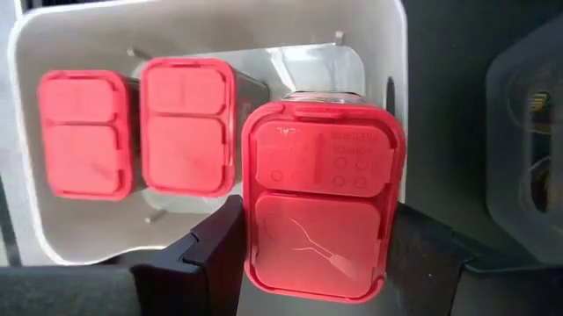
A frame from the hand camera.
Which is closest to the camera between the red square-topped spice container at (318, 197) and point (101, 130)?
the red square-topped spice container at (318, 197)
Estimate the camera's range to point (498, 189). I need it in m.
Roughly 0.200 m.
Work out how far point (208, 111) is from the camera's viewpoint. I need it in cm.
I'd estimate 13.9 cm.
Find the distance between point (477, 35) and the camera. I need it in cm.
Its depth is about 19.6 cm.
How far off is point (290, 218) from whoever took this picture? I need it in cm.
Roughly 8.8 cm.
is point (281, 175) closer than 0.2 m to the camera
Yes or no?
Yes.
